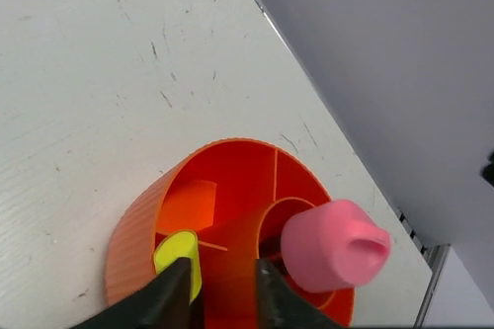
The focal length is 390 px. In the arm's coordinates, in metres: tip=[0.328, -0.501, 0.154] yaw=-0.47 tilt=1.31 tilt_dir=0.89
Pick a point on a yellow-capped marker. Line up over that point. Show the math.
Yellow-capped marker: pixel (182, 243)
Where the gripper would land: (97, 305)
Offset right in the image ~ 0.001 m
Offset up in the image ~ 0.017 m
Image right, in the arm's axes = (cos(yaw), sin(yaw)) = (cos(-0.47), sin(-0.47)) = (0.892, -0.453)
Image up, in the arm's axes = (-sin(yaw), cos(yaw)) = (0.453, 0.892)
Move = offset right * image right + offset up * image up = 0.001 * (0.892, -0.453) + 0.017 * (0.453, 0.892) = (0.009, 0.015) m
Goal = tip + move = (0.328, -0.501) + (0.009, 0.015) = (0.337, -0.486) m
Distance to move = sqrt(0.009**2 + 0.015**2) = 0.017 m
Lined up before the move (within 0.02 m)? 0.017 < 0.02, so yes
